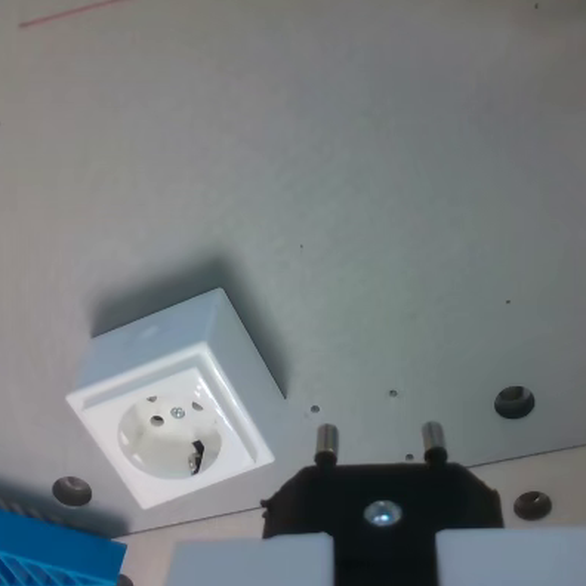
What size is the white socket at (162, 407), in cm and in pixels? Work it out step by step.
Actual span ≈ 7.5 cm
Edge pixels: (91, 436), (265, 367)
Apparent span = sqrt((265 - 91)^2 + (436 - 367)^2) = 187 px
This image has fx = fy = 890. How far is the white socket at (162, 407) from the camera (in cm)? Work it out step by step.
Depth = focal length * actual span / apparent span = 890 * 7.5 / 187 = 35.7 cm
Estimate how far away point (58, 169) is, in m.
0.35
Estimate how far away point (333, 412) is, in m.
0.40
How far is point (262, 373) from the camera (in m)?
0.38
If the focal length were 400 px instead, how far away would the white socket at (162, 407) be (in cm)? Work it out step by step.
Depth = focal length * actual span / apparent span = 400 * 7.5 / 187 = 16.0 cm
